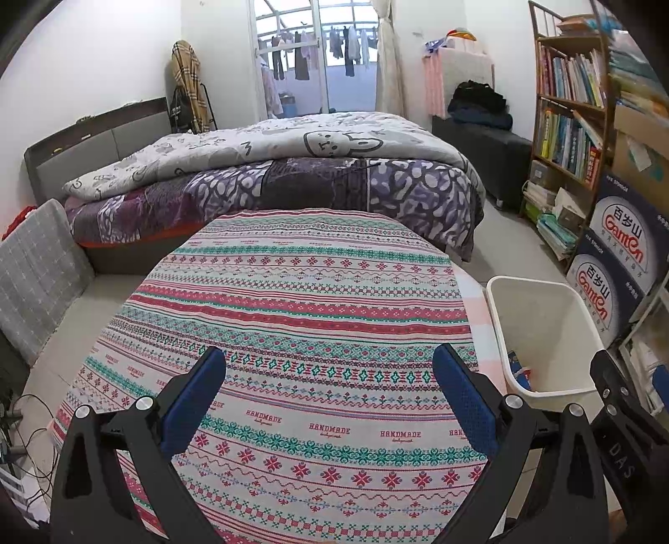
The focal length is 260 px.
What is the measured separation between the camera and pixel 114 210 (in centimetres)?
71.3

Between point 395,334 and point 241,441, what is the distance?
22.0cm

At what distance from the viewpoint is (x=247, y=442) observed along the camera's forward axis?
0.696 ft

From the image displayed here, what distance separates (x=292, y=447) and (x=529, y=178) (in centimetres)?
140.6

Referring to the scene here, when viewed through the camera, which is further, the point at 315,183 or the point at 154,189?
the point at 154,189

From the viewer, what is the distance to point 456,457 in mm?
181

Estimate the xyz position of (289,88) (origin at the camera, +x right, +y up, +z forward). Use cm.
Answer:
(-42.2, 198.2, 216.2)

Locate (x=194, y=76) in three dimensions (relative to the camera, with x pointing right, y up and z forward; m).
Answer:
(-1.396, 2.069, 1.764)

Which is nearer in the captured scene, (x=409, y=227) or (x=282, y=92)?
(x=409, y=227)

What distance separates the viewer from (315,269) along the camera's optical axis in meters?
0.41

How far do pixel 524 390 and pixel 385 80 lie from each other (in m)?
2.50

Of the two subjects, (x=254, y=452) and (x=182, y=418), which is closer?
(x=182, y=418)

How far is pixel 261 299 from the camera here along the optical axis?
1.223 ft

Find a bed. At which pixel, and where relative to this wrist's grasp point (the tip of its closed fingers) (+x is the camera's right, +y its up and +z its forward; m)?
(271, 167), offset (-0.154, 0.329, 0.505)

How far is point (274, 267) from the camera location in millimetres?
430

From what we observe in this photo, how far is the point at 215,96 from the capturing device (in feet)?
6.82

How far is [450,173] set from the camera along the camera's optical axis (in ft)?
1.80

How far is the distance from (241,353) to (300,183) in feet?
1.43

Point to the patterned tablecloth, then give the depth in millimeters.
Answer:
(301, 301), 366 millimeters
